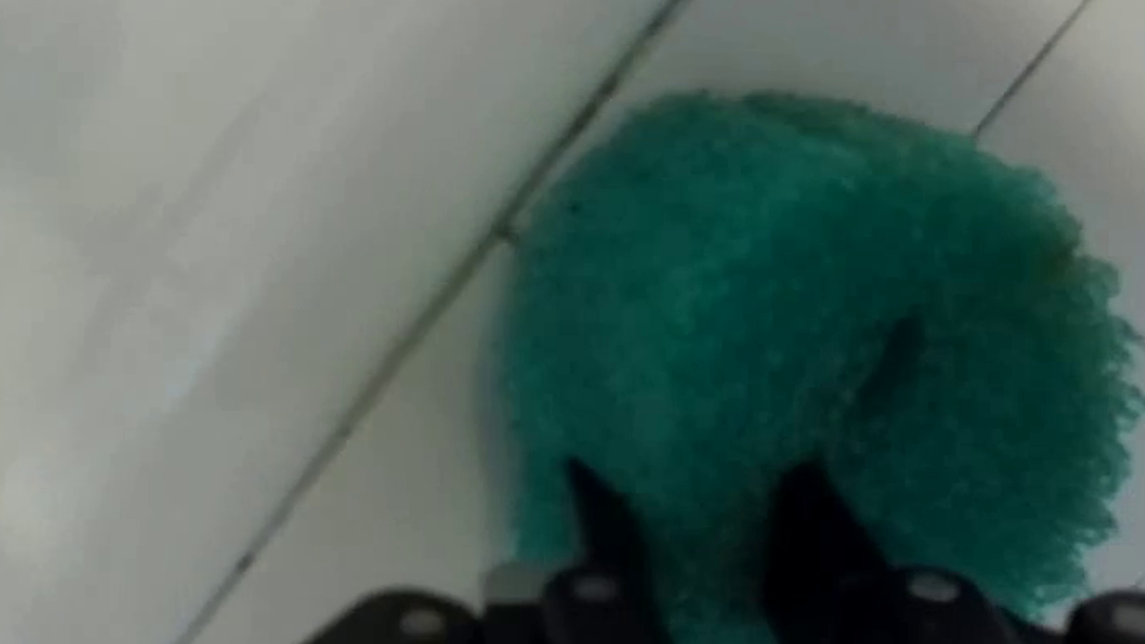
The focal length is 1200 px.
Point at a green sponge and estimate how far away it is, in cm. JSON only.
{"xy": [817, 291], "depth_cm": 14.6}
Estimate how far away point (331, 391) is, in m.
0.177
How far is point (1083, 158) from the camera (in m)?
0.202
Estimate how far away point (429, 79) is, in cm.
16.1
